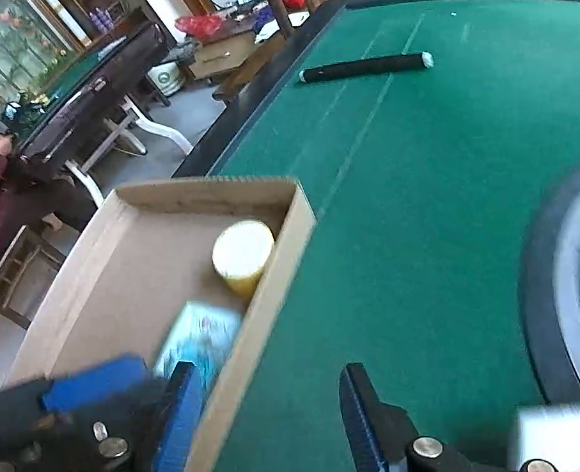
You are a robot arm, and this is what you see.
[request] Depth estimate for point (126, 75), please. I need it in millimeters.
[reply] Around 1494 mm.
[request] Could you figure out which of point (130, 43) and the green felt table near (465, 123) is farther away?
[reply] Point (130, 43).
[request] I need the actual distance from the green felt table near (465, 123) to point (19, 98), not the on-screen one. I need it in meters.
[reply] Around 3.052 m.
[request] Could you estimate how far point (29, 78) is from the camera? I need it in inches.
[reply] Around 91.1 in.
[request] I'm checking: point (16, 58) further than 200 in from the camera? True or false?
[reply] False.
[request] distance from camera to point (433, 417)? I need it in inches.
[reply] Around 6.7 in.
